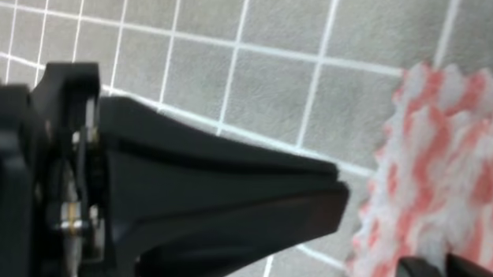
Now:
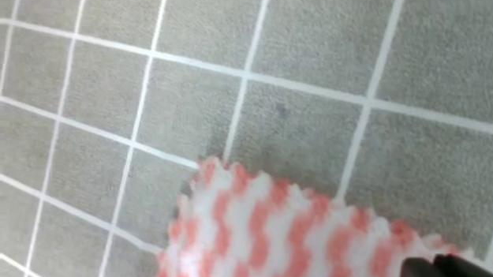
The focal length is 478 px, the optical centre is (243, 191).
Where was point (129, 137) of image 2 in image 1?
[317, 53]
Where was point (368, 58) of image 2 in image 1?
out of view
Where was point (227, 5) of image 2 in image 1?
out of view
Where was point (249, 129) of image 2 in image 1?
[469, 23]
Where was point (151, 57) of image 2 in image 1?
out of view
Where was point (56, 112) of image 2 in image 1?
[234, 39]
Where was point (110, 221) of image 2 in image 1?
[294, 143]
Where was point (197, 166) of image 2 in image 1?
[402, 73]
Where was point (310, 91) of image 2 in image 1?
out of view
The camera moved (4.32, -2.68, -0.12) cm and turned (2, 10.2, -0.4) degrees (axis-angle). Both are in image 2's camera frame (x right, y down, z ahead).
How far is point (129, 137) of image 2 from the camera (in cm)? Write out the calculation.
Same point in image 1: (317, 53)
Lens distortion: small
Without the rotation = (317, 53) rotated by (-2, -10.2, 0.4) degrees = (232, 73)
Shift in x = 232 - 129 = 103 px
Pixels from centre = 232 - 243 = -11 px
Depth = (focal length · move right - pixels from centre · move ahead) / shift = (478 · 4.32 - (-11) · (-0.12)) / 103 = (2064.96 - 1.32) / 103 = 2063.64 / 103 = 20.0 cm
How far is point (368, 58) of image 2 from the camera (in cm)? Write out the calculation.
Same point in image 1: out of view, so can't triangulate
Depth ≈ 15.1 cm
